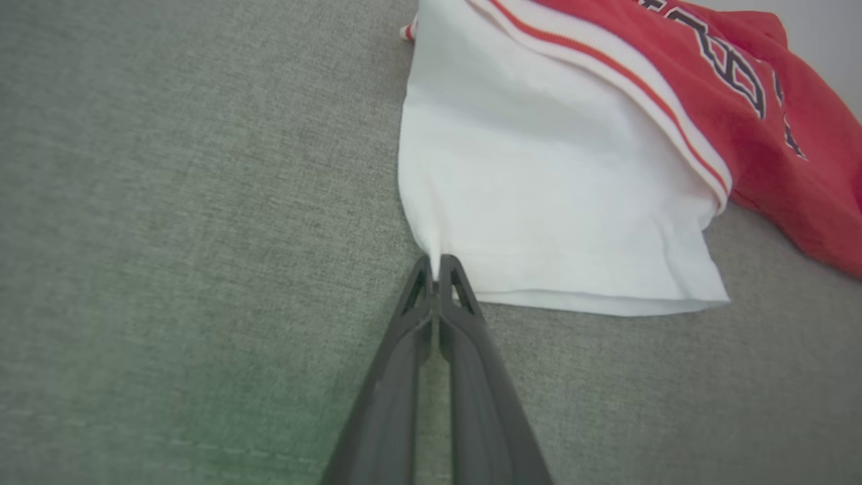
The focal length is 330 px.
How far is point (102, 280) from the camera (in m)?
0.075
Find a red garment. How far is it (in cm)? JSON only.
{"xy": [731, 68], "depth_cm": 15.2}
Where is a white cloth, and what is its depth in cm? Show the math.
Pixel: (552, 187)
Edge pixels: (555, 308), (579, 68)
Size in the image = sqrt((579 - 555)^2 + (308 - 68)^2) = 241 px
Actual size: about 8.2 cm
Distance from the camera = focal length * actual size / size in the image = 330 * 8.2 / 241 = 11.2 cm
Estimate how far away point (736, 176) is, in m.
0.138
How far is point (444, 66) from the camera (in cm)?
10.7
